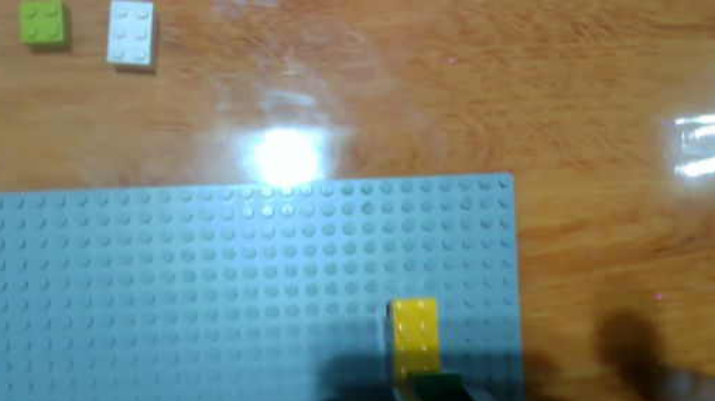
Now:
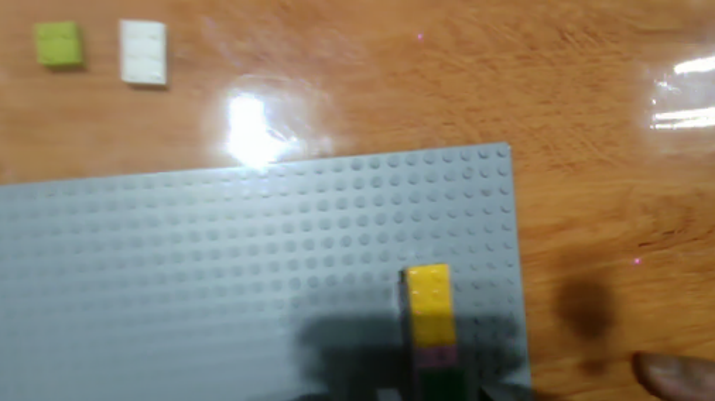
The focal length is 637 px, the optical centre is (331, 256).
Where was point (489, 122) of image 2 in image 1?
[495, 115]
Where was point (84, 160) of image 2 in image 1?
[64, 144]
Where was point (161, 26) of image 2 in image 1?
[150, 5]
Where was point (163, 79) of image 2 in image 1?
[148, 60]
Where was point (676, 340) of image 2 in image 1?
[695, 357]
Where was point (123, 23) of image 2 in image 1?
[113, 4]
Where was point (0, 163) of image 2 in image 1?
out of view
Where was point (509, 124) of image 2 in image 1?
[516, 119]
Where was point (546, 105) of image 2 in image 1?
[556, 99]
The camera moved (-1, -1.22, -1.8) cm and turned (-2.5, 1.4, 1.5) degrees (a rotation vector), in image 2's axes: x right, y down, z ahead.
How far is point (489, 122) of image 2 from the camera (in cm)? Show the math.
Same point in image 1: (495, 115)
Lens distortion: small
With the camera's turn undone = (495, 115) rotated by (2.5, -1.4, -1.5) degrees = (476, 82)
Parallax in y = 82 − 122 = -40 px
Pixels from centre = 82 − 256 = -174 px
Depth = (focal length × move down − pixels from centre × move ahead) ÷ parallax = (637 × (-1.22) − (-174) × (-1.8)) ÷ (-40) = (-777.14 − 313.2) ÷ (-40) = -1090.34 ÷ (-40) = 27.3 cm
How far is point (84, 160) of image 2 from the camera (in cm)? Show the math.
Same point in image 1: (64, 144)
Lens distortion: small
With the camera's turn undone = (64, 144) rotated by (2.5, -1.4, -1.5) degrees = (40, 121)
Parallax in x = 40 − 84 = -44 px
Pixels from centre = 40 − 331 = -291 px
Depth = (focal length × move right − pixels from centre × move ahead) ÷ parallax = (637 × (-1) − (-291) × (-1.8)) ÷ (-44) = (-637 − 523.8) ÷ (-44) = -1160.8 ÷ (-44) = 26.4 cm
